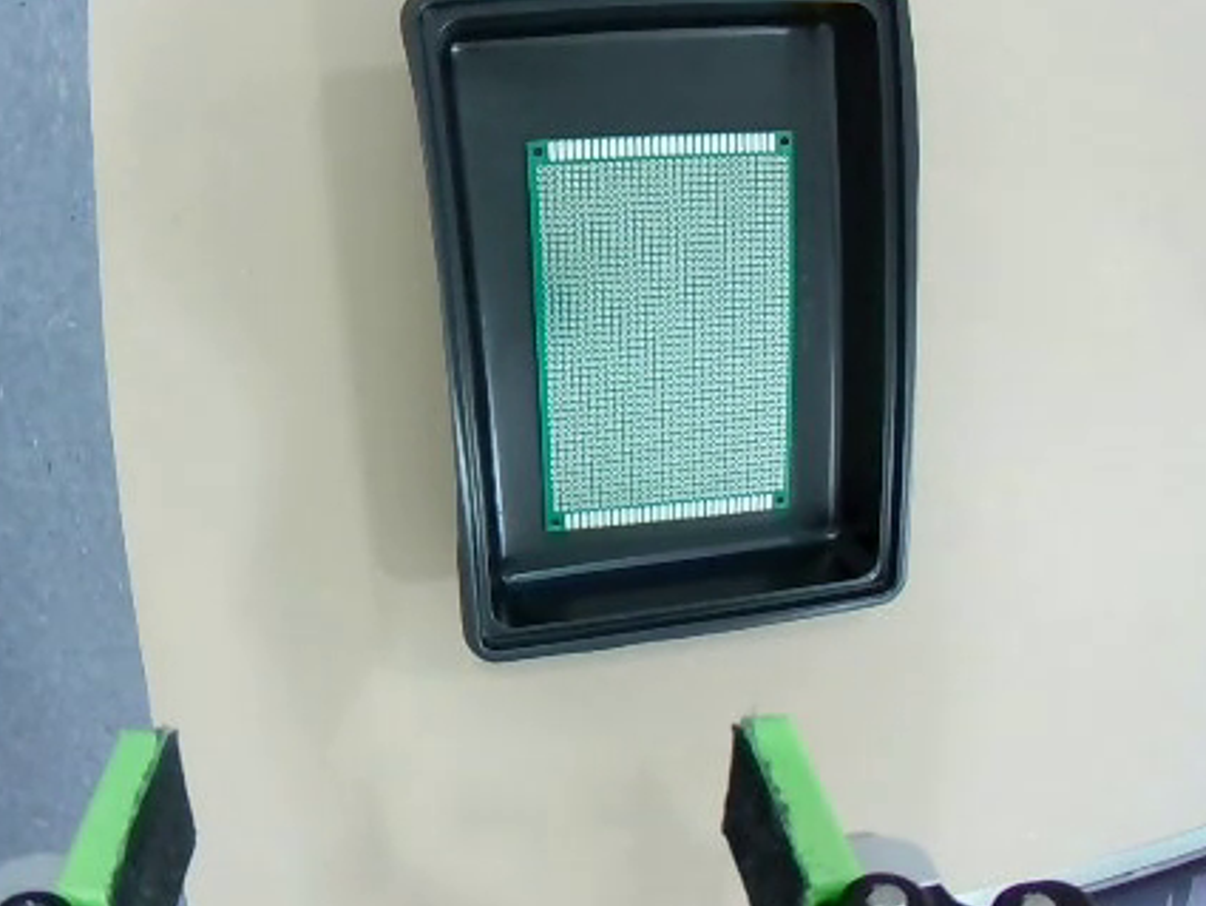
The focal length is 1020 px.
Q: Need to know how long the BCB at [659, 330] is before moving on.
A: 119 mm
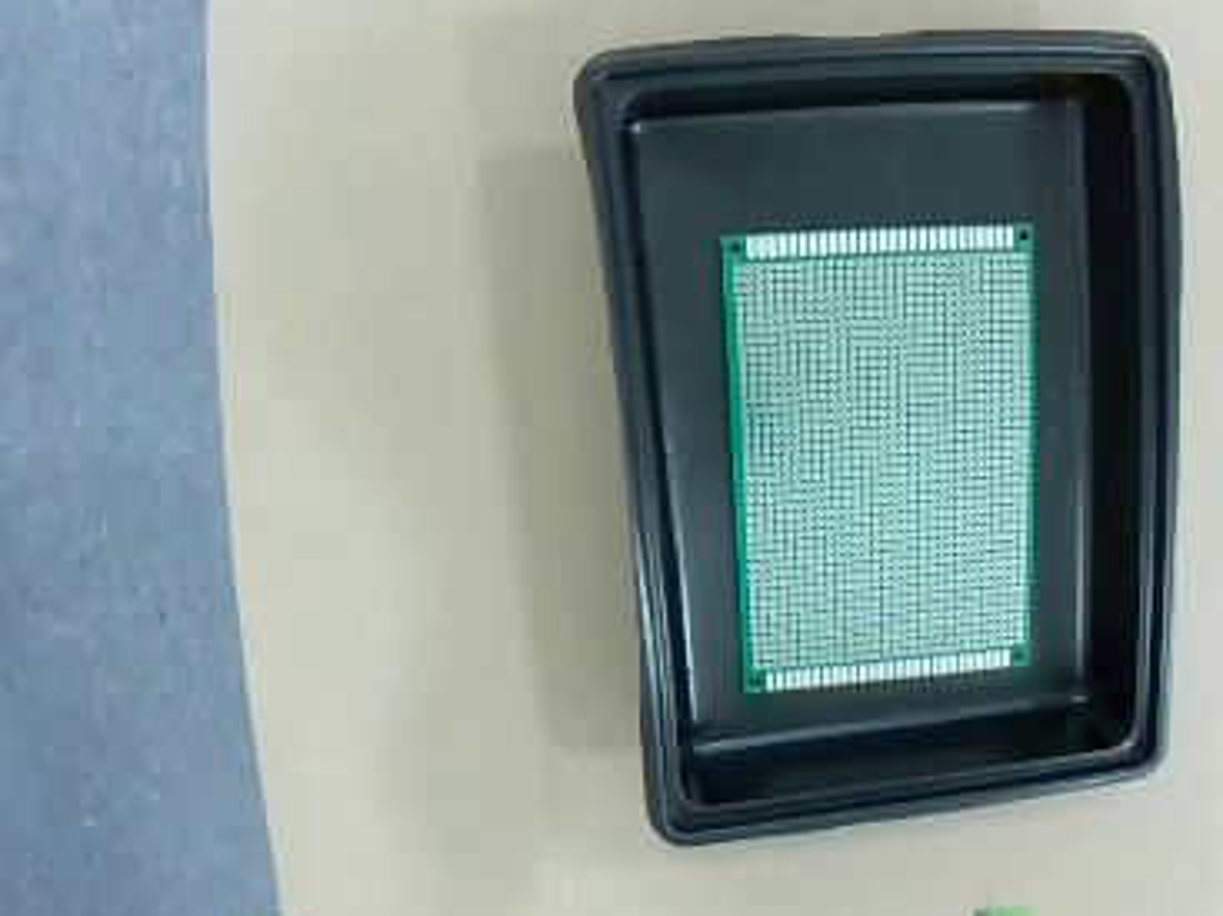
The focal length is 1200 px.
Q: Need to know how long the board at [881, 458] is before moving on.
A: 119 mm
